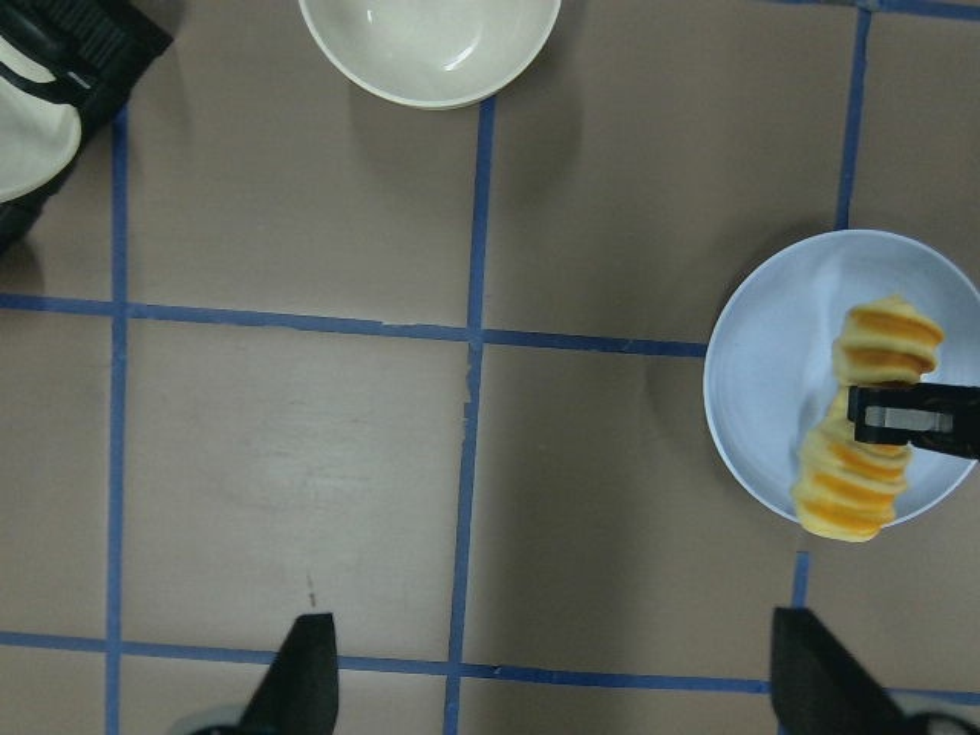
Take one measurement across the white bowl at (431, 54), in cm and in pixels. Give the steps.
Physical size ≈ 11.7 cm
Edges: (326, 54), (536, 54)
Size in pixels = 536 - 326 = 210 px
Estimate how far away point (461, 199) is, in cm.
47.2
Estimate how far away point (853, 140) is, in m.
0.473
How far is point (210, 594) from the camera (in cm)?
49.8
